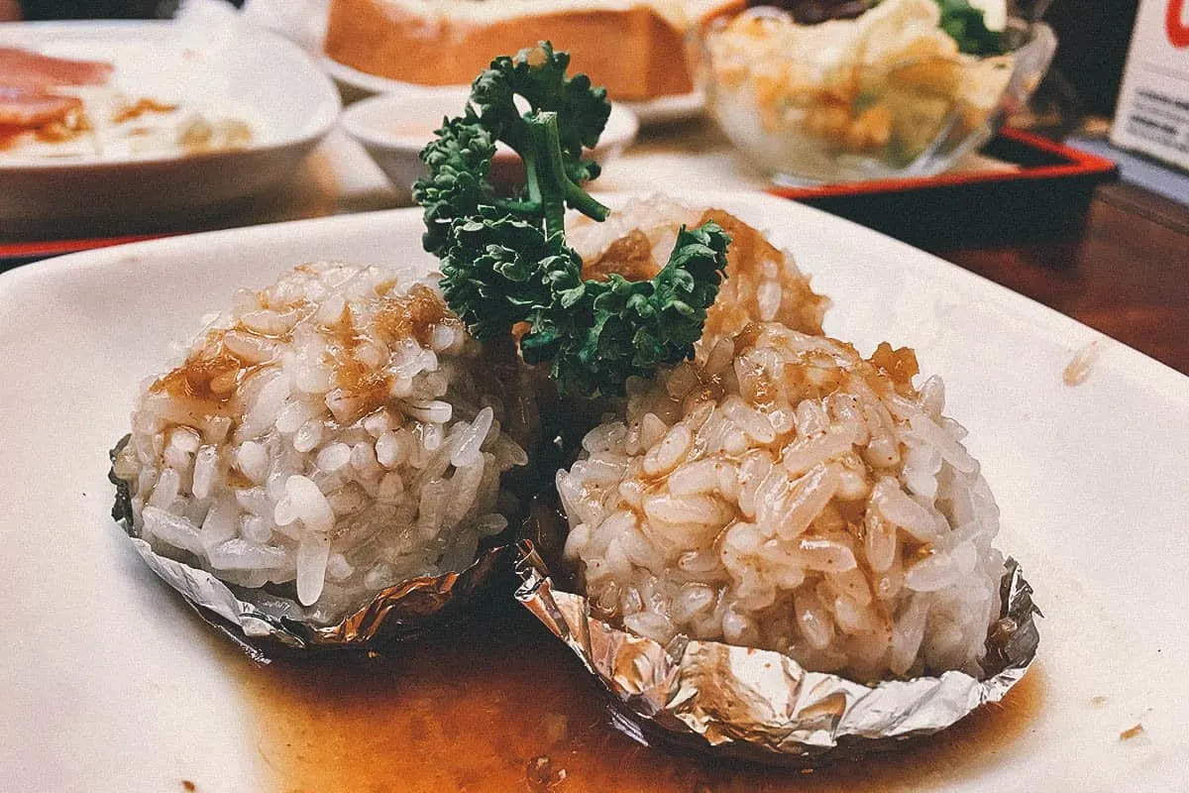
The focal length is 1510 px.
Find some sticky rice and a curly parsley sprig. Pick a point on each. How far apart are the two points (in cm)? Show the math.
Sticky rice: pixel (789, 509), depth ≈ 17.0 cm
Curly parsley sprig: pixel (531, 234), depth ≈ 19.1 cm
Gap in the image plane ≈ 4.5 cm
Depth gap = 19.1 - 17.0 = 2.1 cm
Total distance = sqrt(gap in the image plane^2 + depth gap^2) = sqrt(4.5^2 + 2.1^2) = 5.0 cm
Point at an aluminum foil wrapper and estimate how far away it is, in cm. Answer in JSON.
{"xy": [769, 685], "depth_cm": 17.0}
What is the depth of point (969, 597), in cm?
17.3
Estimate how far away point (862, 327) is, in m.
0.238
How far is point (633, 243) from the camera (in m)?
0.204
